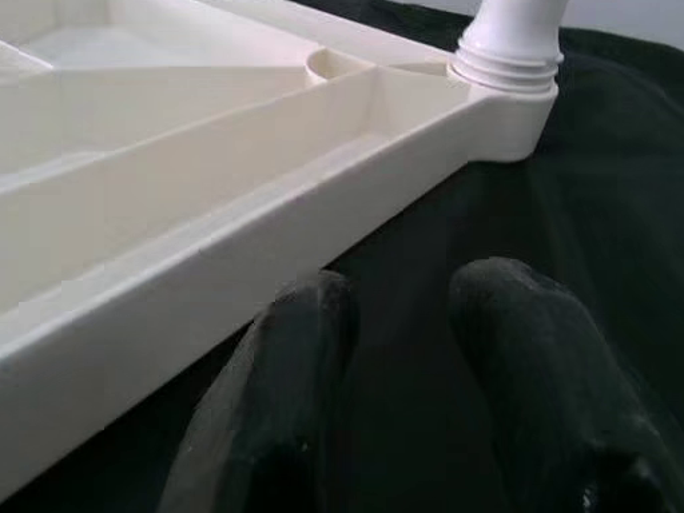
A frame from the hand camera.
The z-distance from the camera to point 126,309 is 110 millimetres.
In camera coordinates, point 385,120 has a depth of 254 millimetres.
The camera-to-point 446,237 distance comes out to 194 millimetres.
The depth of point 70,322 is 102 millimetres.
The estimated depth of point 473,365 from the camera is 84 millimetres.
